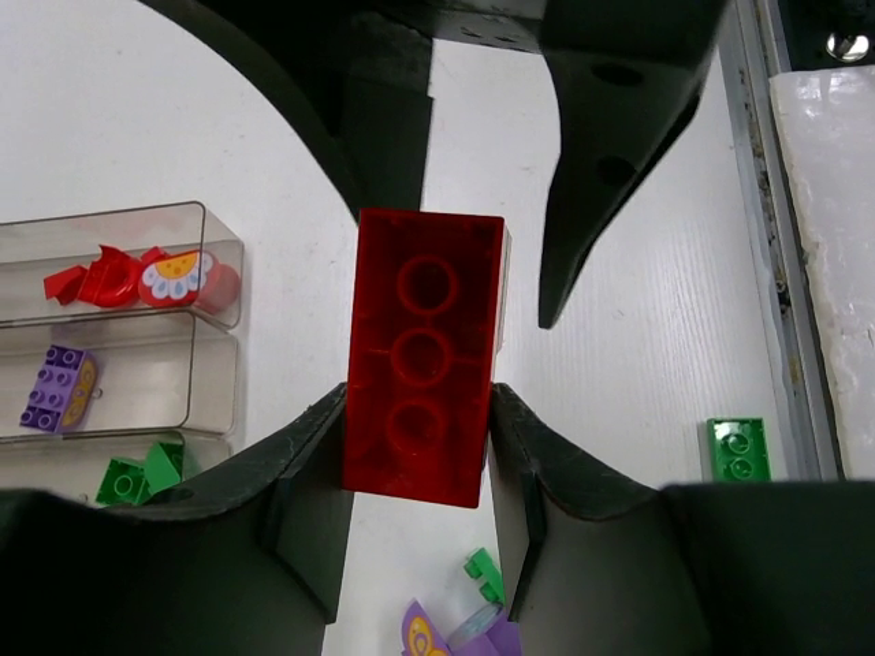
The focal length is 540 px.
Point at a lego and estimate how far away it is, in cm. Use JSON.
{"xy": [429, 269], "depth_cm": 12.4}
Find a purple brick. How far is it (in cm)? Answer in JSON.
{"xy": [59, 399], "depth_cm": 38.2}
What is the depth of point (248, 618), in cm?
6.8
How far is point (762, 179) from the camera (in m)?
0.390
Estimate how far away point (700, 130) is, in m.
0.404
